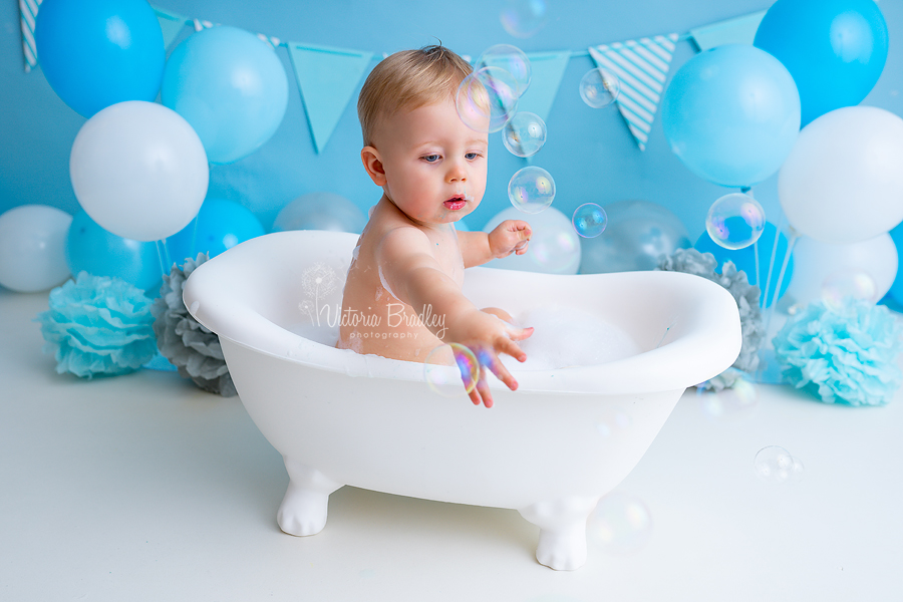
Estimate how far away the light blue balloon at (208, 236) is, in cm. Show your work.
Edges: (167, 264), (260, 222)
True size ≈ 39.4 cm
Size in the image = √((260 − 167)² + (264 − 222)²) = 102 px
Focal length ≈ 700 px
Depth = focal length × true size ÷ size in the image = 700 × 39.4 ÷ 102 = 270.4 cm
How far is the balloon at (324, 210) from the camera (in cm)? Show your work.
Edges: (276, 217), (366, 219)
True size ≈ 35.3 cm
Size in the image = √((366 − 276)² + (219 − 217)²) = 90 px
Depth = focal length × true size ÷ size in the image = 700 × 35.3 ÷ 90 = 274.6 cm
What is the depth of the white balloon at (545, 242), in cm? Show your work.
Edges: (483, 230), (574, 230)
True size ≈ 34.2 cm
Size in the image = 574 − 483 = 91 px
Depth = focal length × true size ÷ size in the image = 700 × 34.2 ÷ 91 = 263.1 cm
